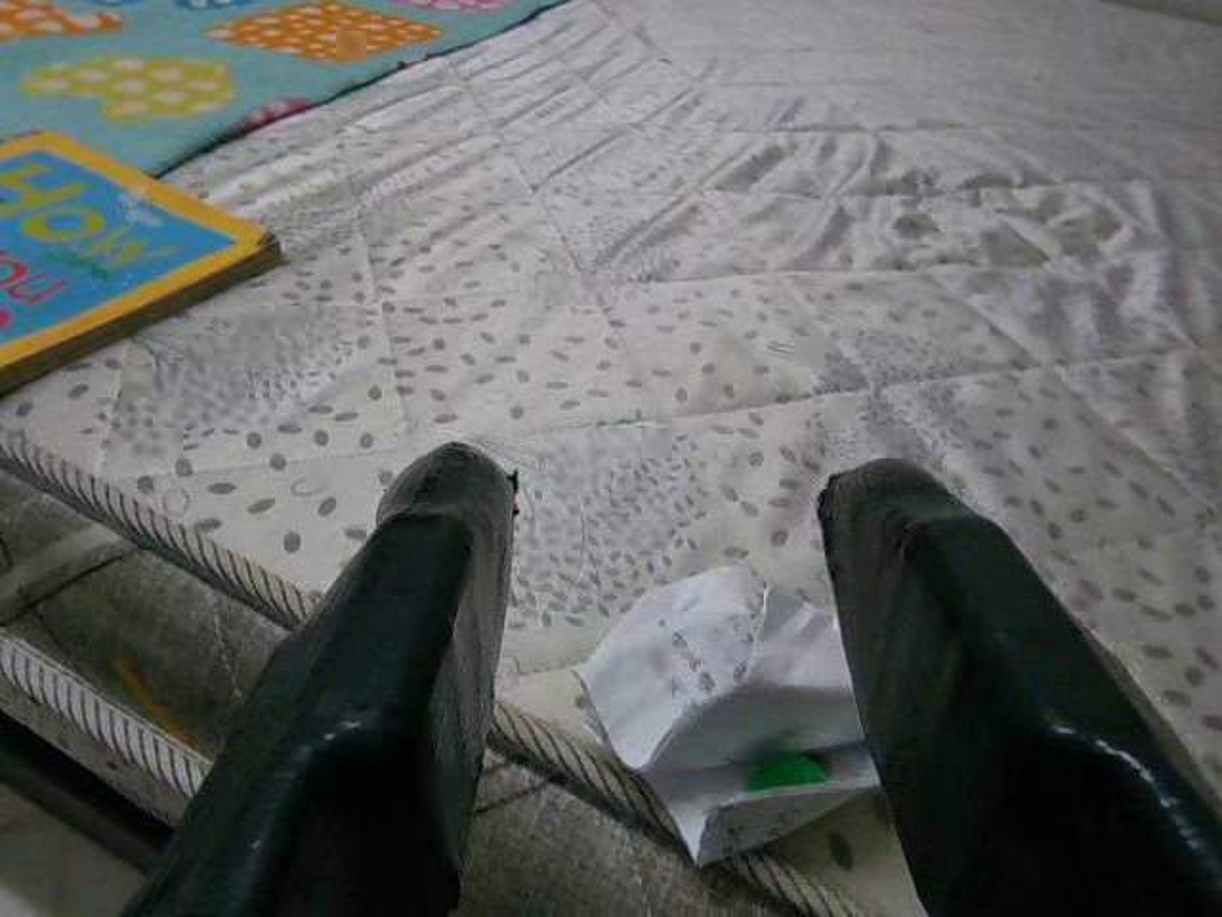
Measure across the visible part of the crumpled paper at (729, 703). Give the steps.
True size ~ 7.6 cm
Edge pixels: (675, 583), (787, 832)
Apparent size = sqrt((787 - 675)**2 + (832 - 583)**2) = 273 px
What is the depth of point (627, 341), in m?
0.346
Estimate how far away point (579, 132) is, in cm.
51.8
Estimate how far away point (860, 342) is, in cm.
36.5
